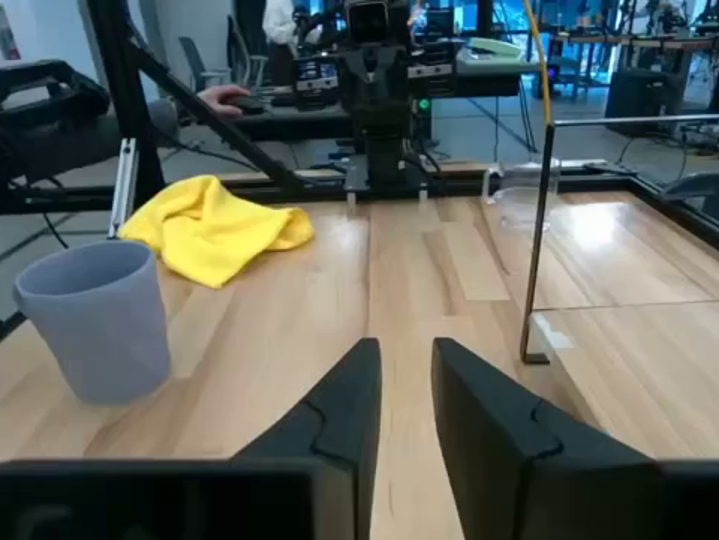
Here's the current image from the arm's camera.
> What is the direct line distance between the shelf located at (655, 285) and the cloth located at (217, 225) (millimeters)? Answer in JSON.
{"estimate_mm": 511}
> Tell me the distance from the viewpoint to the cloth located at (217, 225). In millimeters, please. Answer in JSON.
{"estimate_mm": 622}
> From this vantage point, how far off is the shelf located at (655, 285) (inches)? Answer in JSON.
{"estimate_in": 19.8}
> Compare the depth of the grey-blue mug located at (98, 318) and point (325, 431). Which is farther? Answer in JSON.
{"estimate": "grey-blue mug located at (98, 318)"}
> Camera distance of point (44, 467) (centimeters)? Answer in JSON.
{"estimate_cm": 3.6}
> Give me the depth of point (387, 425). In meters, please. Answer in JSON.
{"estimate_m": 0.335}
